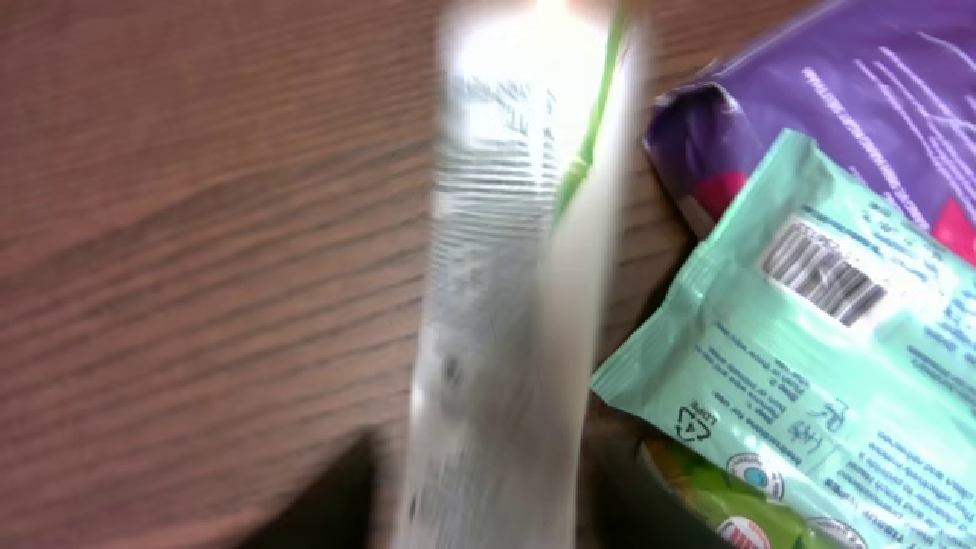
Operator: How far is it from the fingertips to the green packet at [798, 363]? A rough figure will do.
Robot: 8 cm.
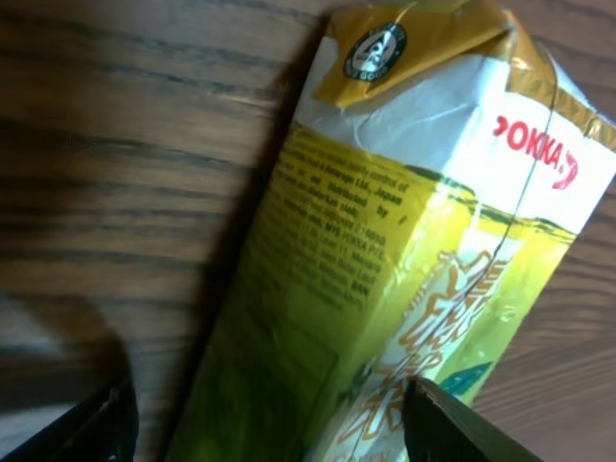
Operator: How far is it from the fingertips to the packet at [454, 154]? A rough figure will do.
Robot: 6 cm.
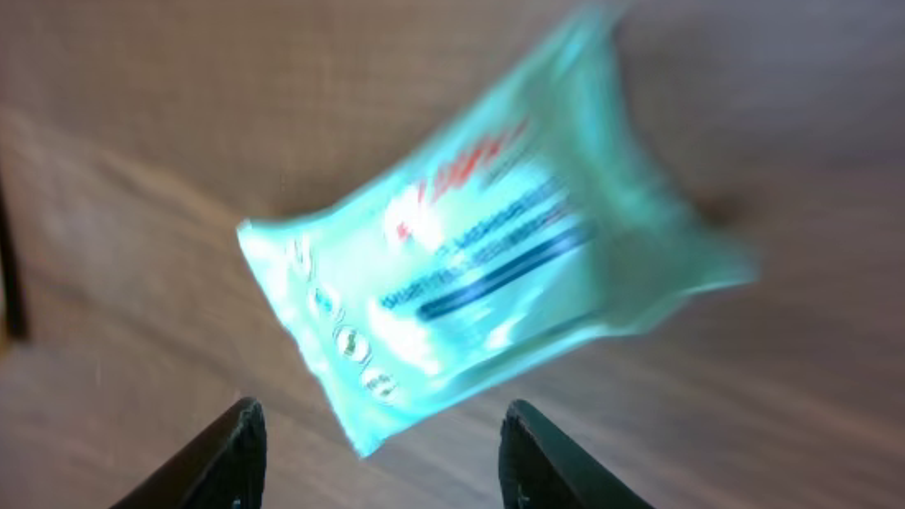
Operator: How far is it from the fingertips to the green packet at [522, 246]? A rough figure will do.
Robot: 6 cm.
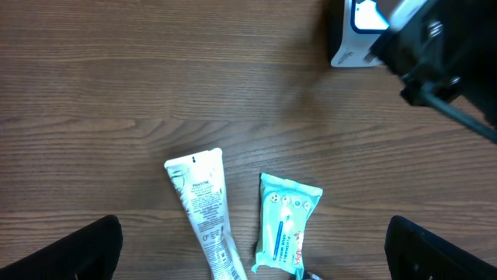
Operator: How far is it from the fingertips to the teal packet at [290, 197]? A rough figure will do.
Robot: 26 cm.
